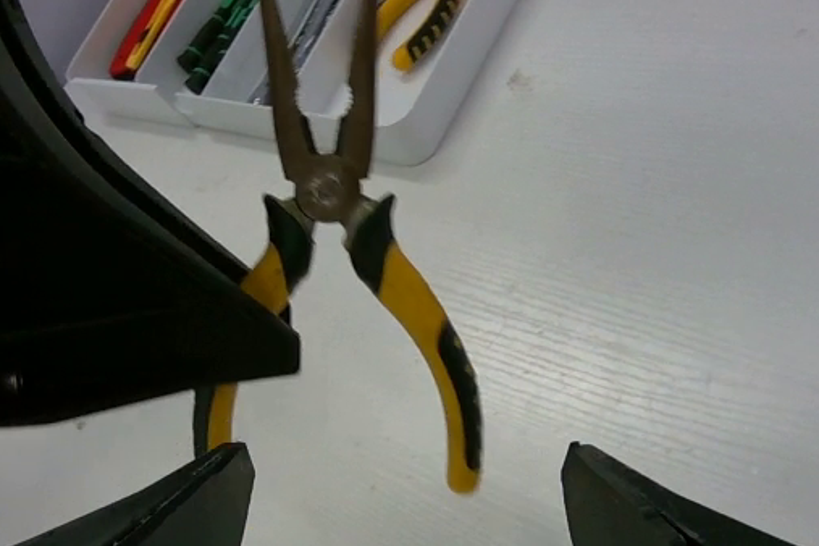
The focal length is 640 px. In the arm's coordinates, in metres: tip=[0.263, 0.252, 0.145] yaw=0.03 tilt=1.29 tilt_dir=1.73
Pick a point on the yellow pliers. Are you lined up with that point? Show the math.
Yellow pliers: at (328, 178)
Where the gripper would land if lowered straight down: (549, 541)
Offset right in the image ≈ -0.014 m
Offset up in the image ≈ 0.073 m
Image right, in the arm's axes = (cos(yaw), sin(yaw)) = (cos(0.03), sin(0.03)) = (1.000, 0.030)
Image up, in the arm's axes = (-sin(yaw), cos(yaw)) = (-0.030, 1.000)
Move = offset right × image right + offset up × image up = -0.014 × (1.000, 0.030) + 0.073 × (-0.030, 1.000) = (-0.016, 0.073) m
Goal = tip + move = (0.263, 0.252) + (-0.016, 0.073) = (0.247, 0.325) m
Distance to move = √((-0.016)² + 0.073²) = 0.075 m
Lined up (within 0.02 m)? 0.075 ≥ 0.02, so no
